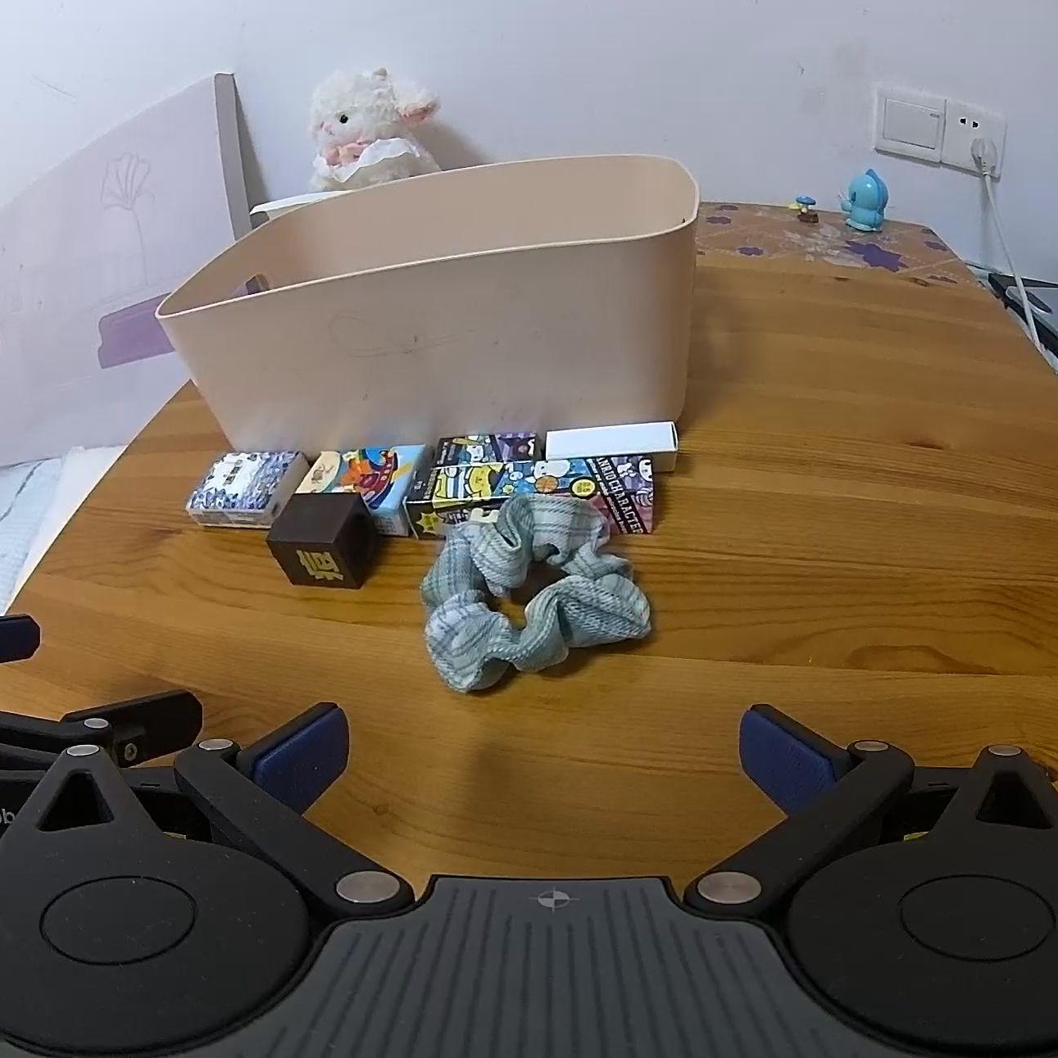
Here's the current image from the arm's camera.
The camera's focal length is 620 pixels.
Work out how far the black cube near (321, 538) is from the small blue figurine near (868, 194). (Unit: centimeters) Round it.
about 63cm

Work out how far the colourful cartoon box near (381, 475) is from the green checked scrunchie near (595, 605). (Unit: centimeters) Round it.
about 14cm

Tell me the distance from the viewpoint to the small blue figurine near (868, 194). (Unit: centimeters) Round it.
about 50cm

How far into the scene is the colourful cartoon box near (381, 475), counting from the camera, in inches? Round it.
about 11in

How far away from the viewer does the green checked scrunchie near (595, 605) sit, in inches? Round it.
about 8in

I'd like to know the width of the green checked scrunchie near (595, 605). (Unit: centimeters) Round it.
about 7cm

